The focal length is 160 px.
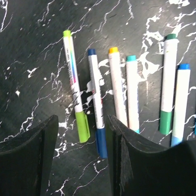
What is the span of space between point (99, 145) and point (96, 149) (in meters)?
0.015

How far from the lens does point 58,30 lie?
19.6cm

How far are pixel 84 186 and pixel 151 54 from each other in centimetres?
20.5

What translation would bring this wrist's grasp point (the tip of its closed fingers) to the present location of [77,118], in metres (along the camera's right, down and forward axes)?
(-0.011, 0.008, 0.057)

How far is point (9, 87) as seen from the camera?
0.208m

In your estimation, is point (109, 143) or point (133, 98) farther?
point (133, 98)

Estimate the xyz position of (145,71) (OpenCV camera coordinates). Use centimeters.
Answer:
(5.9, -3.3, 20.4)

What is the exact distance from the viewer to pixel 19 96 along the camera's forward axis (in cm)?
21.0

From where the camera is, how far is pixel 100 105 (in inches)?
7.98

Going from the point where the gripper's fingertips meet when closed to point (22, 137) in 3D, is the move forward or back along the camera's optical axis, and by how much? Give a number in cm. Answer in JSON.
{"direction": "back", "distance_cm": 6.0}

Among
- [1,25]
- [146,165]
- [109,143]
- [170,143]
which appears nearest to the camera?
[146,165]

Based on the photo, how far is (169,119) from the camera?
0.204 m

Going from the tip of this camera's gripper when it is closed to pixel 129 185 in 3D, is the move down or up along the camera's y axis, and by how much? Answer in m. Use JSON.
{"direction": "down", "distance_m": 0.021}

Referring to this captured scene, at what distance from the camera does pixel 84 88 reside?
208 mm

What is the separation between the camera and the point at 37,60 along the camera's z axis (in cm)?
20.2

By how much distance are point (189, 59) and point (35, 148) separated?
0.202 m

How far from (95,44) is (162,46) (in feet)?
0.267

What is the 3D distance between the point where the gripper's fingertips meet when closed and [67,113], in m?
0.070

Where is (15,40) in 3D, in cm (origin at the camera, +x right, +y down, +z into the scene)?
(-10.4, -7.3, 19.8)

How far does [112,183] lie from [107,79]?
0.126 metres

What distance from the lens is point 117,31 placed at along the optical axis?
196 mm

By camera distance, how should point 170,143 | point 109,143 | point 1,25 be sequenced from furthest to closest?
point 170,143 → point 1,25 → point 109,143

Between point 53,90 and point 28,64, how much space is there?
4.7 cm

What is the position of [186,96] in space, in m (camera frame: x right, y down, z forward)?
(0.108, -0.002, 0.199)

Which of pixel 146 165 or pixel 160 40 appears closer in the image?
pixel 146 165

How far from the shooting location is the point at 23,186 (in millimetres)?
67
